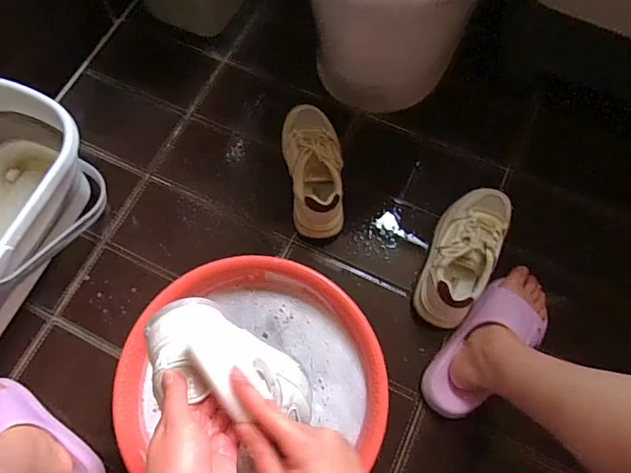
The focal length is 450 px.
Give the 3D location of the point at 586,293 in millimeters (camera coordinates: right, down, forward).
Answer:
(480, 102, 844)

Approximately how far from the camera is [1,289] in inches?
23.71

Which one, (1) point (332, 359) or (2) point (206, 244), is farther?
(2) point (206, 244)

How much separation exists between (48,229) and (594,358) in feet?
3.112

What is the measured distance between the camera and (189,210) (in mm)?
824

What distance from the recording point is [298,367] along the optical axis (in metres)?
0.528

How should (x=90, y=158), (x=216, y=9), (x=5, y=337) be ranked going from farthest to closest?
(x=216, y=9) > (x=90, y=158) > (x=5, y=337)

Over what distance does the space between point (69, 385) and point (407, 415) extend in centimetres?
58.7

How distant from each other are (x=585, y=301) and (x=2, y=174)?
106.0cm

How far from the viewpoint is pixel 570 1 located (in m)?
0.816

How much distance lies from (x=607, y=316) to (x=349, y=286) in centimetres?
44.6

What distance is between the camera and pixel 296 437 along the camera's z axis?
0.350m

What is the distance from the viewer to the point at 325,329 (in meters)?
0.672

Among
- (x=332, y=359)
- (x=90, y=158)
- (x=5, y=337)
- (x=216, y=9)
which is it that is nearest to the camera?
(x=332, y=359)

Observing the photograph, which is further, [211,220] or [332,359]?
[211,220]

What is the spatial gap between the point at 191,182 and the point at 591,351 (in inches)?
30.98

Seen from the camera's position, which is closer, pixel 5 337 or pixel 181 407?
pixel 181 407

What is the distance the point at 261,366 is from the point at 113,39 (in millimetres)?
819

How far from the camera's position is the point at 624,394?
0.457m

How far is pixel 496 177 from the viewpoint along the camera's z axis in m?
0.912

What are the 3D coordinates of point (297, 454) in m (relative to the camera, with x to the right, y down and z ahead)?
(-0.015, 0.167, 0.345)

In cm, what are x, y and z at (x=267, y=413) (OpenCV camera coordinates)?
(-3.9, 14.1, 35.8)

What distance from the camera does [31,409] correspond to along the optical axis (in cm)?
65.3
